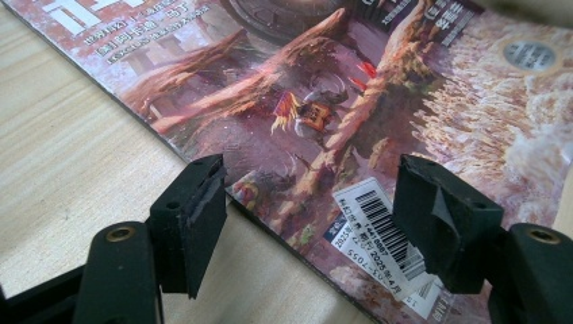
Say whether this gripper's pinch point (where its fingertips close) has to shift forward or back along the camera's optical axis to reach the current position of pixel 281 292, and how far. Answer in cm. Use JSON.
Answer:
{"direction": "back", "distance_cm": 1.8}

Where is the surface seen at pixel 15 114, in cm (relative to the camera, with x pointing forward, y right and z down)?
(11.9, -11.1, -2.0)

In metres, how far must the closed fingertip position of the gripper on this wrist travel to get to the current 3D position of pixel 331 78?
0.054

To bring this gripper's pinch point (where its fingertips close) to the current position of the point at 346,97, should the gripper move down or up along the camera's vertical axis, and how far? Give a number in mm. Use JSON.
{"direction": "up", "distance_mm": 36}

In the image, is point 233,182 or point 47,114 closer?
point 233,182

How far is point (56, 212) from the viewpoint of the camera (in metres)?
0.101

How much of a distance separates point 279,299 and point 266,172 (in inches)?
1.63

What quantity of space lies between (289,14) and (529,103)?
133 mm

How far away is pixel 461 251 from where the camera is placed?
0.221ft

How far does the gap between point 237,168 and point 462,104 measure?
11.2cm

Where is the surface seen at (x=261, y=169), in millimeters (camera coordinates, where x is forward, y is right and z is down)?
(101, -9, 2)

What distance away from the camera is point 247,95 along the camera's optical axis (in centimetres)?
12.2

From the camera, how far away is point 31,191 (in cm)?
10.4

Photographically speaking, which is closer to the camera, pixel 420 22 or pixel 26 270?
pixel 26 270

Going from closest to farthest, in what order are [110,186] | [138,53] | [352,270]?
1. [352,270]
2. [110,186]
3. [138,53]

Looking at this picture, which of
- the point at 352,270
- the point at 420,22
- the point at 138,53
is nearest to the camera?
the point at 352,270

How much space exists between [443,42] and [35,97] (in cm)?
20.7

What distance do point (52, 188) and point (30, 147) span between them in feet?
0.072

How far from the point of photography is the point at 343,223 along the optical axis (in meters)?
0.094

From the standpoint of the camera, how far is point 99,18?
152mm

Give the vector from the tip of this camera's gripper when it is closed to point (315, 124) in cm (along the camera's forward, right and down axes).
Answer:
(0.4, 0.2, -2.2)

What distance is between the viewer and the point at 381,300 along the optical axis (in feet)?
0.309

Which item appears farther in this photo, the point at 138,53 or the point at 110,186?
the point at 138,53

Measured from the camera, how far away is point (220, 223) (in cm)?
9.4

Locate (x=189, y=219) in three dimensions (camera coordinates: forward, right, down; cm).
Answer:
(6.7, -2.2, 1.3)

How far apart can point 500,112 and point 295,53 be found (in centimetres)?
10.3

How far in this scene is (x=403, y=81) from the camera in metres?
0.143
